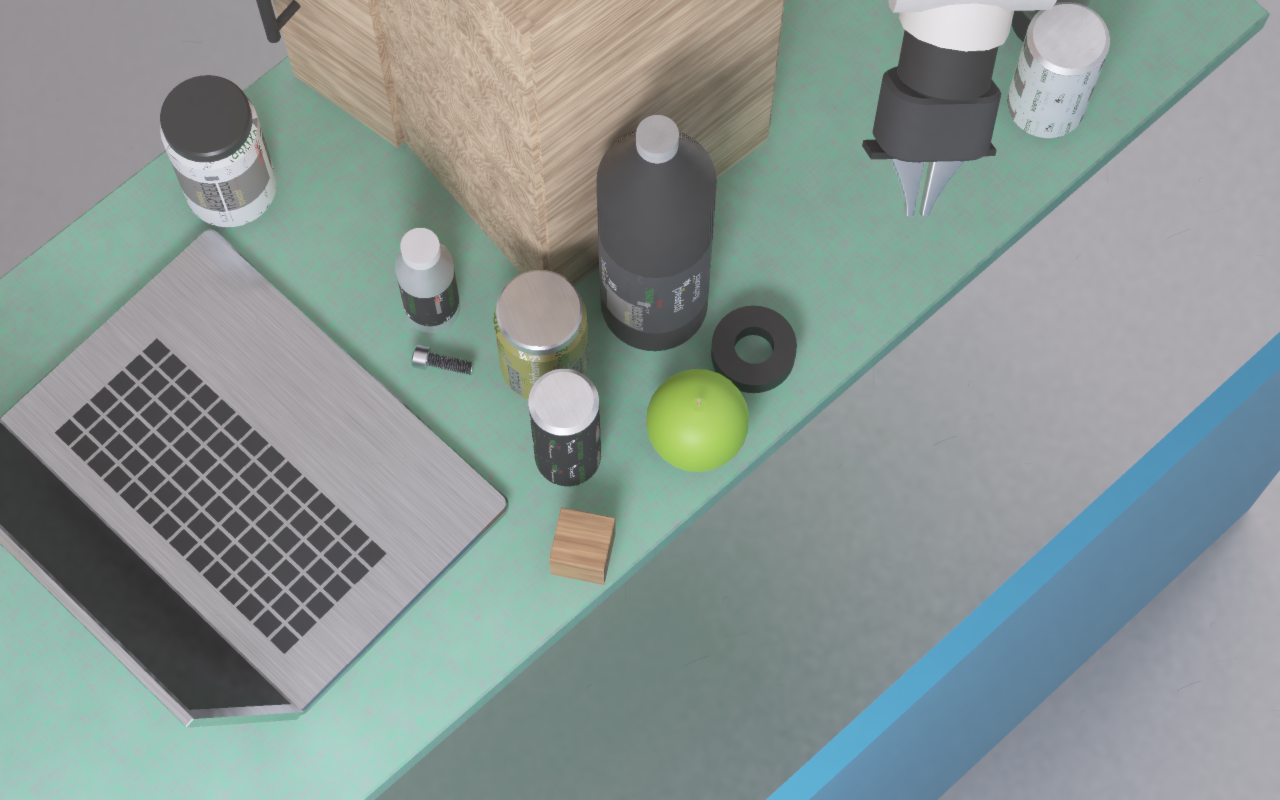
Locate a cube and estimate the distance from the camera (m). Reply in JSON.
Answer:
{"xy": [582, 546], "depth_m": 1.924}

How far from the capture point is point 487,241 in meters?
2.06

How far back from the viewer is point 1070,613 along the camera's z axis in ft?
7.09

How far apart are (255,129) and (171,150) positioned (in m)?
0.07

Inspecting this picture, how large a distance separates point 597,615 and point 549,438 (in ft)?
3.26

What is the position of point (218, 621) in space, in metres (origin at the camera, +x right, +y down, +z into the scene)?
(-0.327, 0.172, 1.936)

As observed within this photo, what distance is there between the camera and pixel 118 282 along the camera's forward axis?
204.4 centimetres

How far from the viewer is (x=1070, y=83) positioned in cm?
199.1

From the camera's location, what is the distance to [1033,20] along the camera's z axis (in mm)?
1993

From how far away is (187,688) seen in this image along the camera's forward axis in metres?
1.75

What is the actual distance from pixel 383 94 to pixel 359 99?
0.182 ft

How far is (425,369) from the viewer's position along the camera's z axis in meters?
2.01

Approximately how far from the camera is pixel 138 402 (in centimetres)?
199.5

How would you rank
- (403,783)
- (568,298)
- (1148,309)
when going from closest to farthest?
(568,298) < (403,783) < (1148,309)

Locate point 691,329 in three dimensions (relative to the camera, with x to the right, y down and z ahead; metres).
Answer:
(0.041, -0.057, 2.011)

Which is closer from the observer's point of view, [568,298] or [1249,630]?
[568,298]

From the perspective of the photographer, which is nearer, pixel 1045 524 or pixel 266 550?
pixel 266 550

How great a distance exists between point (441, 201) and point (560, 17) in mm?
475
